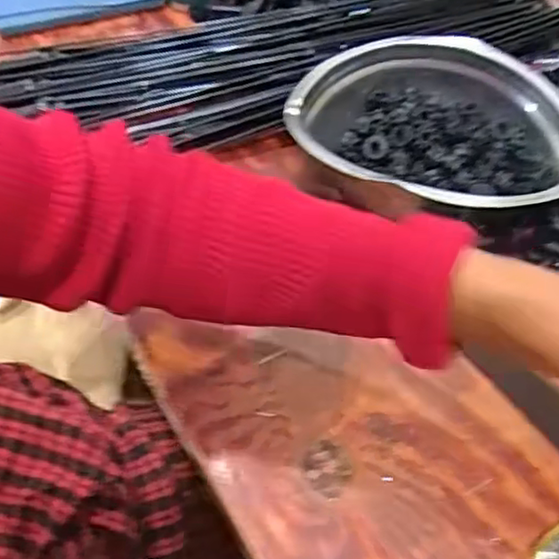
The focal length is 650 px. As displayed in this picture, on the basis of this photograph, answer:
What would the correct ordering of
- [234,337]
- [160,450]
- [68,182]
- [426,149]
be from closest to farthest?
[68,182]
[234,337]
[426,149]
[160,450]

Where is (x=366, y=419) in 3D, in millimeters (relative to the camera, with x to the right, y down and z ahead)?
(52, 84, 389)

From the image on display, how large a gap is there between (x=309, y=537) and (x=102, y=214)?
0.20 meters

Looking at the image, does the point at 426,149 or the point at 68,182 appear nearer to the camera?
the point at 68,182

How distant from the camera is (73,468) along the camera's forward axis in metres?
0.49

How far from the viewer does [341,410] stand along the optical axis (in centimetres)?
39.1

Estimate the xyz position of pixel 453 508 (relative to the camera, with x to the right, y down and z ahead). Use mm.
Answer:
(96, 126, 355)

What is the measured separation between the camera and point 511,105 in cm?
50.7

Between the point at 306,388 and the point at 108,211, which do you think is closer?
the point at 108,211

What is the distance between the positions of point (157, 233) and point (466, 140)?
28.1 cm

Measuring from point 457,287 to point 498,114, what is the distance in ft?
0.94

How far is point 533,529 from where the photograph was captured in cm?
34.6

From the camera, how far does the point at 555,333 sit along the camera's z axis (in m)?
0.26

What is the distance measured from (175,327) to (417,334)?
184 millimetres

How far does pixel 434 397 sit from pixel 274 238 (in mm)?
160

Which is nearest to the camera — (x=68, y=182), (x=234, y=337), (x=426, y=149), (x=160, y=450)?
(x=68, y=182)

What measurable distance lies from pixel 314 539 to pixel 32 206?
0.22 meters

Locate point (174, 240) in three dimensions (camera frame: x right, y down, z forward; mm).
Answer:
(-50, -18, 311)

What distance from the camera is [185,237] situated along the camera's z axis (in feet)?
1.02

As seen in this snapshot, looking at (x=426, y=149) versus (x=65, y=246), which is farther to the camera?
(x=426, y=149)

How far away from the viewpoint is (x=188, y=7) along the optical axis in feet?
2.25

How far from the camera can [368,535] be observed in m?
0.34

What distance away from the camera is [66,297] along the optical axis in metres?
0.33
